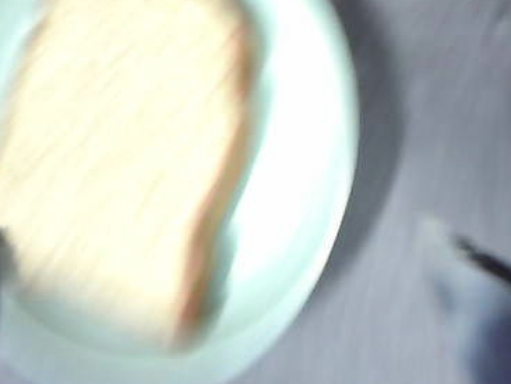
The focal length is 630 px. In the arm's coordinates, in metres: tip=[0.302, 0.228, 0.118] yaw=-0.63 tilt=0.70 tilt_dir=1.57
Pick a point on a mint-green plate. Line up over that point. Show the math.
Mint-green plate: at (281, 228)
Spot straight below the gripper: (356, 240)
Offset right in the picture ≈ -0.029 m
Offset up in the picture ≈ 0.005 m
Picture right, in the arm's axes = (cos(yaw), sin(yaw)) = (cos(-0.63), sin(-0.63)) = (0.808, -0.589)
Picture up, in the arm's axes = (-sin(yaw), cos(yaw)) = (0.589, 0.808)
Move = offset right * picture right + offset up * picture up = -0.029 * (0.808, -0.589) + 0.005 * (0.589, 0.808) = (-0.020, 0.021) m
New position = tip + move = (0.302, 0.228) + (-0.020, 0.021) = (0.282, 0.249) m
Distance to move = sqrt((-0.020)^2 + 0.021^2) = 0.029 m
Already lined up (within 0.02 m)? 0.029 >= 0.02, so no
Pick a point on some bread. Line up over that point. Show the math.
Bread: at (109, 183)
Spot straight below the gripper: (356, 240)
Offset right in the picture ≈ -0.095 m
Offset up in the picture ≈ 0.022 m
Picture right, in the arm's axes = (cos(yaw), sin(yaw)) = (cos(-0.63), sin(-0.63)) = (0.808, -0.589)
Picture up, in the arm's axes = (-sin(yaw), cos(yaw)) = (0.589, 0.808)
Move = offset right * picture right + offset up * picture up = -0.095 * (0.808, -0.589) + 0.022 * (0.589, 0.808) = (-0.064, 0.074) m
New position = tip + move = (0.302, 0.228) + (-0.064, 0.074) = (0.238, 0.302) m
Distance to move = sqrt((-0.064)^2 + 0.074^2) = 0.098 m
Already lined up (within 0.02 m)? 0.098 >= 0.02, so no
